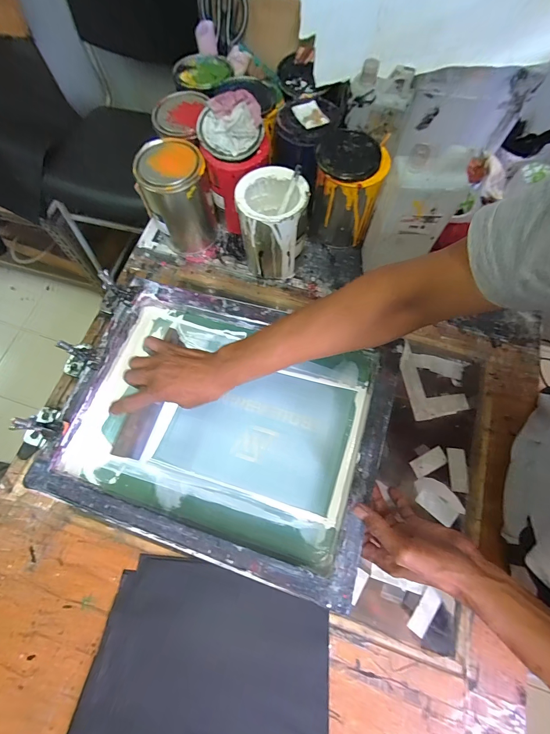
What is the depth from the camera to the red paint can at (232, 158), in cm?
56.6
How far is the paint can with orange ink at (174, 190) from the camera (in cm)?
58.2
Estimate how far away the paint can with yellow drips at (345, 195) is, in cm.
58.1
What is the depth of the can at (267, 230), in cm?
55.7
